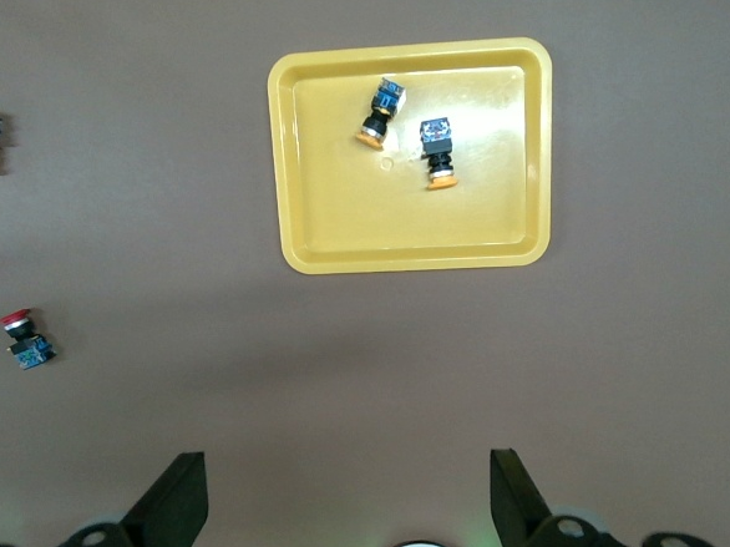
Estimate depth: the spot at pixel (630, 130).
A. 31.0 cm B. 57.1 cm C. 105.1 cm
B.
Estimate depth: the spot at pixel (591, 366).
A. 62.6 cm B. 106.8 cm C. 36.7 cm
A.
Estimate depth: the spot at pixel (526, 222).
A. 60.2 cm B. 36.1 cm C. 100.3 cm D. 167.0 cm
A.
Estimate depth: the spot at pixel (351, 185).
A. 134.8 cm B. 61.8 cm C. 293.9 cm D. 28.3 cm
B.
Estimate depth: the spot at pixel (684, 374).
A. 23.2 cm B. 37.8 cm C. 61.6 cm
C.
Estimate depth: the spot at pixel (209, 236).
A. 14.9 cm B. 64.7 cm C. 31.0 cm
B.
